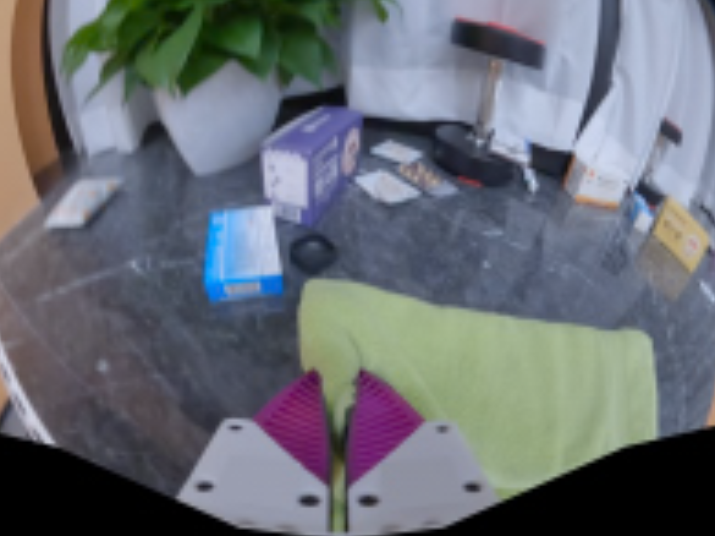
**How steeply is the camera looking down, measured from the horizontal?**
Approx. 45 degrees.

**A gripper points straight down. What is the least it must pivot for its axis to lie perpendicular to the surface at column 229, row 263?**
Approx. 1 degree.

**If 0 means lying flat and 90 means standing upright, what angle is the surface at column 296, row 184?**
Approx. 89 degrees.

